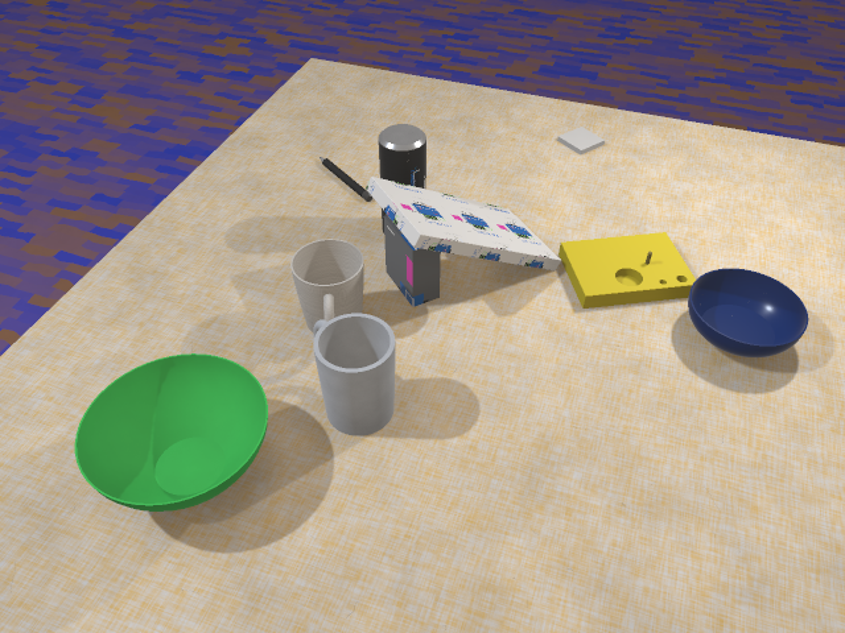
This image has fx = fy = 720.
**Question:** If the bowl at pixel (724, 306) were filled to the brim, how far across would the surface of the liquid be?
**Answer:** 11.2 cm

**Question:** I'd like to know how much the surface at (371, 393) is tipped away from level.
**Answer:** 88°

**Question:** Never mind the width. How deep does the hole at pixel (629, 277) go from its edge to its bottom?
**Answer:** 1.1 cm

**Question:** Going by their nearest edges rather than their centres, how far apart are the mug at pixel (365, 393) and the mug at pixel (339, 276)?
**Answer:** 1.0 cm

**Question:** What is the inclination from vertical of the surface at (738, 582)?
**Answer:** 90°

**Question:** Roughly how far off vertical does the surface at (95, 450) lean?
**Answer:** 30°

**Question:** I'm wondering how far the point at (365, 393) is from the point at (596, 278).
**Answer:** 31.6 cm

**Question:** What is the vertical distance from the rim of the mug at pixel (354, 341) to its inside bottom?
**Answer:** 8.4 cm

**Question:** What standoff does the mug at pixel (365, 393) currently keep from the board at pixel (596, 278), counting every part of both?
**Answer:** 24.0 cm

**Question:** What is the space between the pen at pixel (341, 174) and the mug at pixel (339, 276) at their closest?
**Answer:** 18.0 cm

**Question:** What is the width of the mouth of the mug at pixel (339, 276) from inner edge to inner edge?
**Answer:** 6.9 cm

